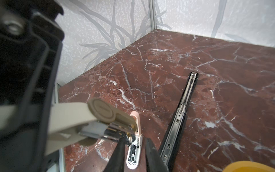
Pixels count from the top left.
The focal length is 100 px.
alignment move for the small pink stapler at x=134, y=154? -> right: 0.4 cm; down: 13.8 cm
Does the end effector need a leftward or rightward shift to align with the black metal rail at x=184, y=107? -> right
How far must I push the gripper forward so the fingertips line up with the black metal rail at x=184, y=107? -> 13.3 cm
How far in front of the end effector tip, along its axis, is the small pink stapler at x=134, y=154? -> 6.8 cm
